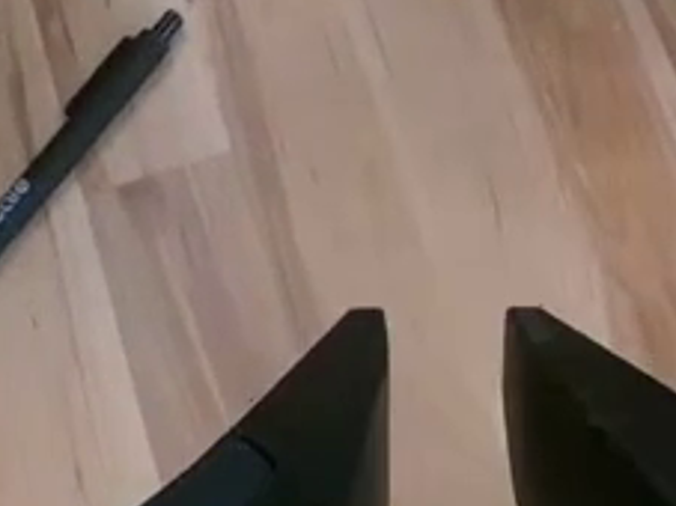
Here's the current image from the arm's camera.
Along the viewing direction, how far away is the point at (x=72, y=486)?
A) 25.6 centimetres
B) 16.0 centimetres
A) 25.6 centimetres
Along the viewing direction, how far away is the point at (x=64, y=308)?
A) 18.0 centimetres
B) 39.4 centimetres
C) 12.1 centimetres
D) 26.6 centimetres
D) 26.6 centimetres
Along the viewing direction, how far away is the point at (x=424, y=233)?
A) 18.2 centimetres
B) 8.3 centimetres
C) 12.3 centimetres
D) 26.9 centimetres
D) 26.9 centimetres
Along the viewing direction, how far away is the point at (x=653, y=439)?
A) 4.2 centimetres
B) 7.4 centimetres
B) 7.4 centimetres
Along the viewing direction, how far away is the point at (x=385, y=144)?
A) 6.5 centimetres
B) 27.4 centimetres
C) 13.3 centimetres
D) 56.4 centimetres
B) 27.4 centimetres
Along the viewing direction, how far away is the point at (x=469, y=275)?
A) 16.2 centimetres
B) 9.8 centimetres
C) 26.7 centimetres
C) 26.7 centimetres
